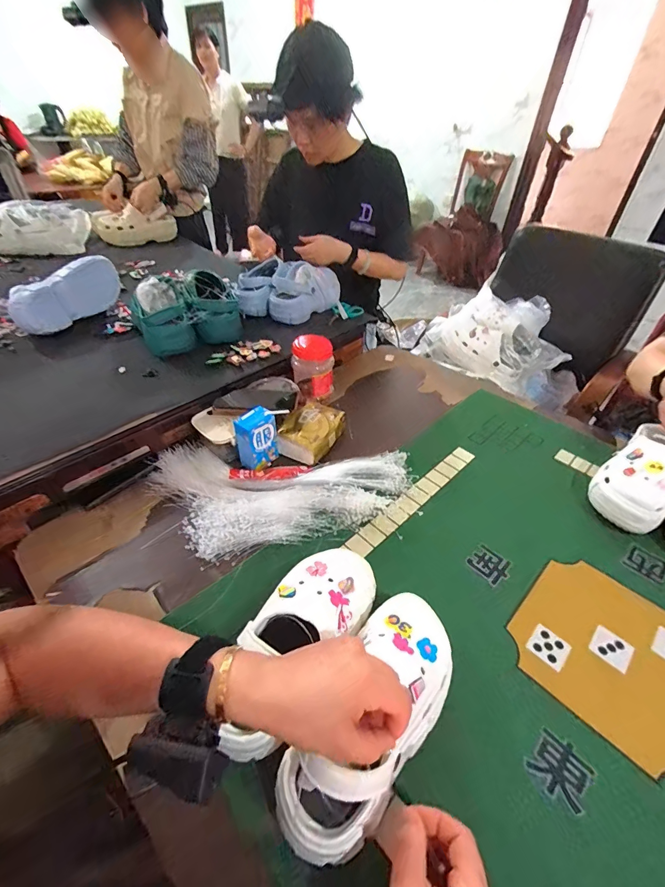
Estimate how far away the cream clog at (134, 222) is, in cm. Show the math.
Edge pixels: (92, 230), (175, 219)
True size ~ 32.5 cm
Size in pixels = sqrt((175 - 92)**2 + (230 - 219)**2) = 84 px
Focal length ~ 380 px
Depth = focal length * true size / size in pixels = 380 * 32.5 / 84 = 147.0 cm
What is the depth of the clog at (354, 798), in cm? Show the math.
Edge pixels: (434, 611), (294, 853)
True size ~ 27.8 cm
Size in pixels = sqrt((434 - 294)**2 + (853 - 611)**2) = 280 px
Depth = focal length * true size / size in pixels = 380 * 27.8 / 280 = 37.7 cm
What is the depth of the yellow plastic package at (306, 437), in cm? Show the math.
Edge pixels: (325, 405), (300, 463)
True size ~ 12.8 cm
Size in pixels = sqrt((325 - 300)**2 + (463 - 405)**2) = 63 px
Depth = focal length * true size / size in pixels = 380 * 12.8 / 63 = 77.2 cm
